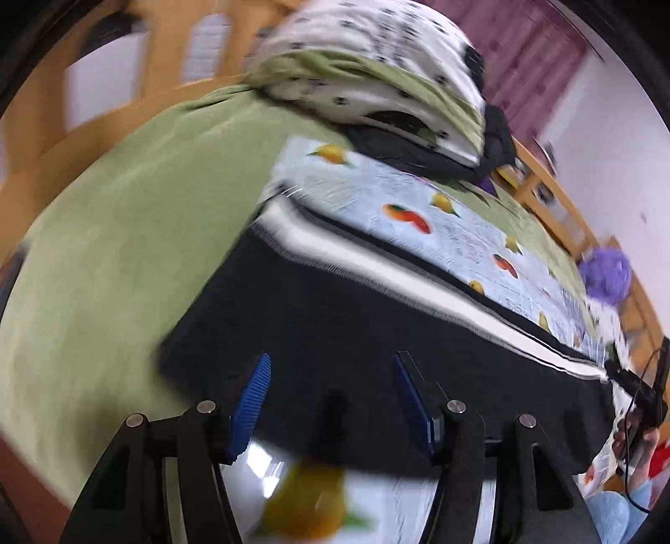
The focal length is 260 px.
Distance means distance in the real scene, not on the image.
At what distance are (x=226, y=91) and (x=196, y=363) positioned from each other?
1.971 ft

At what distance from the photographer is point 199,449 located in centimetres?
5.4

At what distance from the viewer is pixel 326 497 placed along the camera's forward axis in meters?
0.126

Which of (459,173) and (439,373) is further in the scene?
(459,173)

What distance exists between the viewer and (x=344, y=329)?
20.4cm

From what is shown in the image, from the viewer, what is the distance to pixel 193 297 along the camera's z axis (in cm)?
17.5

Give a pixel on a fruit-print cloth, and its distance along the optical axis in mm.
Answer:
(439, 222), 409 mm

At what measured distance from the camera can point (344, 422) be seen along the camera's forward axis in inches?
6.34

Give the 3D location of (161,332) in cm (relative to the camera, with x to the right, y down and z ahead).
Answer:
(-11.6, 2.9, 14.8)

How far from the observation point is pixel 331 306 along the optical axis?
0.212 meters

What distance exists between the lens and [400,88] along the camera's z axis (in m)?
0.403

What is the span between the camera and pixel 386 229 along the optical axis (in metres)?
0.329

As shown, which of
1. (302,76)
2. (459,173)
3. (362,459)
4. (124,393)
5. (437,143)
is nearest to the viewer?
(124,393)

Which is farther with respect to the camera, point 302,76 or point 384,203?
point 302,76

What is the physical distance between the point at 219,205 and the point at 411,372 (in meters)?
0.243

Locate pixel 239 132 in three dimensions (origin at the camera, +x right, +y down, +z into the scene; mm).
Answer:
(-155, -269, 358)

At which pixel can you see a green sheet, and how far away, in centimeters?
[117, 234], 16.6 centimeters

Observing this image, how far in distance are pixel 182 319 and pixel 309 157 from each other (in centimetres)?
32.5

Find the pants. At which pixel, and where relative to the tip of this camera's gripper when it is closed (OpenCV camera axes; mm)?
(356, 319), offset (22, -11, 83)

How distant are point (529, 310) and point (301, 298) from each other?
1.499ft
